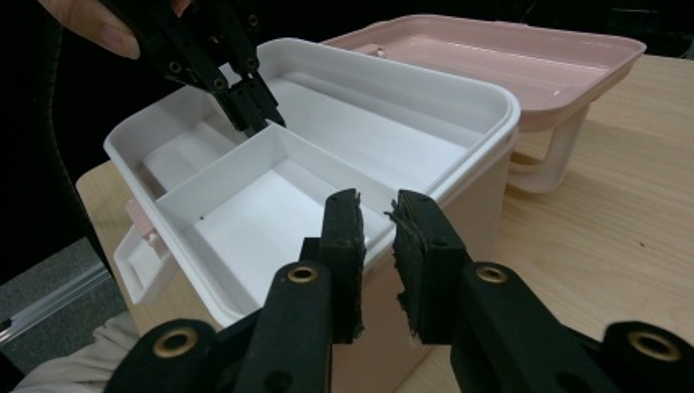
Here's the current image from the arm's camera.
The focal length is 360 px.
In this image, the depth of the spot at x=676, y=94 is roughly 36.0 centimetres.
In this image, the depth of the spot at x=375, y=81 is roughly 23.0 centimetres.
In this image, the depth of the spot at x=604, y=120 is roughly 35.2 centimetres.
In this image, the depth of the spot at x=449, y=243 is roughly 7.8 centimetres.
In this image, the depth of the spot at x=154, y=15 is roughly 16.2 centimetres.
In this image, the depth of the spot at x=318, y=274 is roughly 7.2 centimetres.
